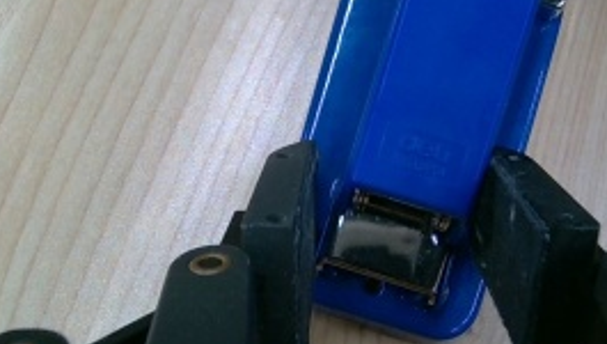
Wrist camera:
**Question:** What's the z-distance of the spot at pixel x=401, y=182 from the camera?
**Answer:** 80 mm

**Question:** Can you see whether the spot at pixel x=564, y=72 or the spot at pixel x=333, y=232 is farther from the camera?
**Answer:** The spot at pixel x=564, y=72

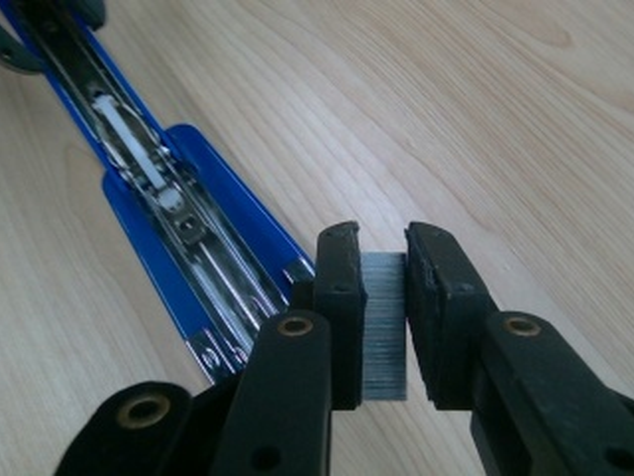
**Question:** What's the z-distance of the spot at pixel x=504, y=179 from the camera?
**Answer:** 181 mm

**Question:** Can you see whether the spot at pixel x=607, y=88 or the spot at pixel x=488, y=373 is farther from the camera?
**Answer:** The spot at pixel x=607, y=88

